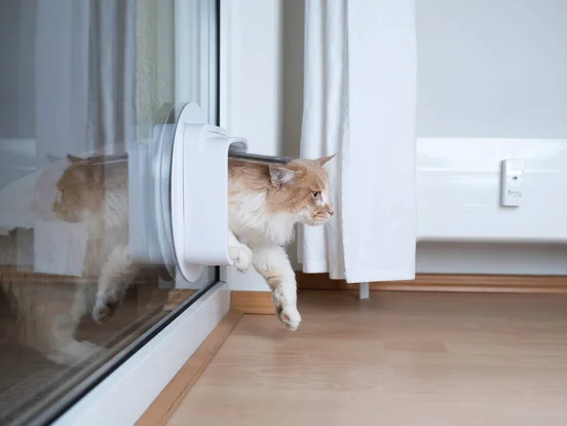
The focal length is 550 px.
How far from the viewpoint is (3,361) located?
1.63ft

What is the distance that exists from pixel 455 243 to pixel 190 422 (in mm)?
1621

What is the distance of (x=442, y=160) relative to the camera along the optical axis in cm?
188

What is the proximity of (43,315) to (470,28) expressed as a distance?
6.89 feet

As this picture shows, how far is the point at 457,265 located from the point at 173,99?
59.8 inches

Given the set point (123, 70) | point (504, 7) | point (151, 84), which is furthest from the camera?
point (504, 7)

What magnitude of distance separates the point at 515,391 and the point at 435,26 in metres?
1.65

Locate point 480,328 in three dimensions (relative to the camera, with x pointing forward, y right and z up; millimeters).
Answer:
(1498, 535, -314)

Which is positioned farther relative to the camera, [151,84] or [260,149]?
[260,149]

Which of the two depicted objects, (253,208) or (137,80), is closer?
(137,80)

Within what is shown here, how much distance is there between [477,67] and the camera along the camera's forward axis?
222 cm

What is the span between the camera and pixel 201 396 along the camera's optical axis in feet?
3.11

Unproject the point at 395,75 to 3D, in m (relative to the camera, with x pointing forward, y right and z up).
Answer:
(1.63, 0.33, 0.41)

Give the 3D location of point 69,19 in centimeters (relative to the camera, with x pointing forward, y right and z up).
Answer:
(61, -24, 22)

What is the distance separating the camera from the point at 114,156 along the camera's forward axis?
795 mm

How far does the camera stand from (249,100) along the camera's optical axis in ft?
5.46

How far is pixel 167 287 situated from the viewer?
3.61ft

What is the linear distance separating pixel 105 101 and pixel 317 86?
1.02 metres

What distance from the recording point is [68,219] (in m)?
0.64

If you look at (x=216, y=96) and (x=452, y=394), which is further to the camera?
(x=216, y=96)

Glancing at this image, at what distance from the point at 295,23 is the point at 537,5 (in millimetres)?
974

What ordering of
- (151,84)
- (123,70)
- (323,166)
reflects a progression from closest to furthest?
(123,70), (151,84), (323,166)

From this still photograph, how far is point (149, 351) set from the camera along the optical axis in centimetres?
86
